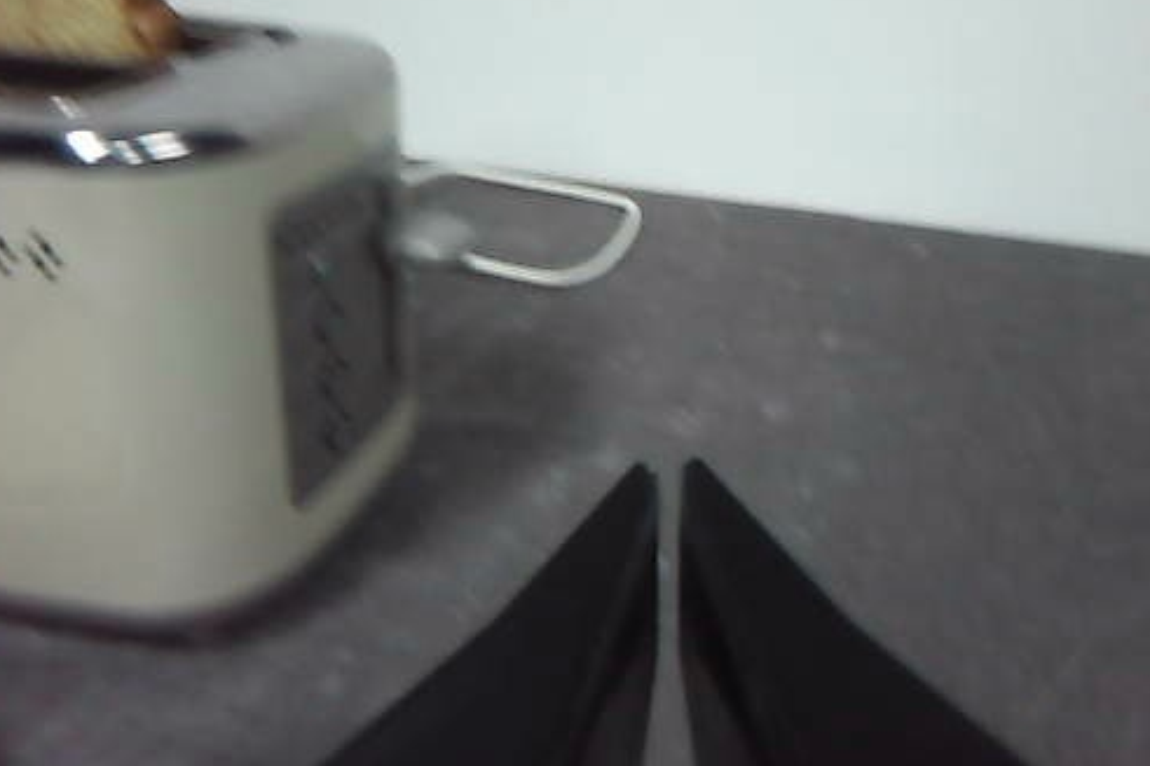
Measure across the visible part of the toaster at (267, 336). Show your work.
Actual size ≈ 19.5 cm
Edges: (267, 26), (267, 593)
Size in the image = 593 - 26 = 567 px
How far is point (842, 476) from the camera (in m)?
0.464
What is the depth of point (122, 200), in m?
0.282
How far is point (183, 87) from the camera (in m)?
0.317
